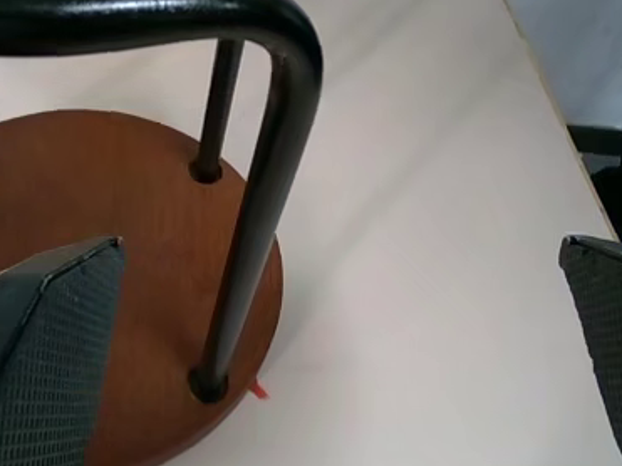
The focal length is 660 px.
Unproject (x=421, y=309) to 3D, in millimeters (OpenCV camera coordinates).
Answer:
(32, 22, 195)

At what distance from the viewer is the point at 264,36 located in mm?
70

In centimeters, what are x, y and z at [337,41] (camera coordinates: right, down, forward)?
(1.0, -7.3, 25.0)

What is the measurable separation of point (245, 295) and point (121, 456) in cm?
5.5

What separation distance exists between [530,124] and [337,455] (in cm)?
14.5

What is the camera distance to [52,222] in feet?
0.575

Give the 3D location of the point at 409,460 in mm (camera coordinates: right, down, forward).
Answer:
(25, 58, 171)

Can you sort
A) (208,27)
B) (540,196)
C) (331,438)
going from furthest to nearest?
(540,196), (331,438), (208,27)

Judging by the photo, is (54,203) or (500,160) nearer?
(54,203)

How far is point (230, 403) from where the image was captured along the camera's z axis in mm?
162

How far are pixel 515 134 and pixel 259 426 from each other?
5.64 inches

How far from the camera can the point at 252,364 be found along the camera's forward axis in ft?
0.554

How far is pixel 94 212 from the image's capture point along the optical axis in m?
0.180

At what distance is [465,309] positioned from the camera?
19.8cm

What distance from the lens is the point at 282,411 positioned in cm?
17.1

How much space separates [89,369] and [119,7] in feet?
0.162

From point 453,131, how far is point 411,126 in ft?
0.051

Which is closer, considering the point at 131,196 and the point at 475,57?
the point at 131,196

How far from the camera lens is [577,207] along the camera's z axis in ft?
0.753

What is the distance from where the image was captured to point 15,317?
0.223ft

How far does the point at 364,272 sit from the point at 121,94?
0.321 feet

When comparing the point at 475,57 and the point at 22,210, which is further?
the point at 475,57

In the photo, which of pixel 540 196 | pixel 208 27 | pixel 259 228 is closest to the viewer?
pixel 208 27
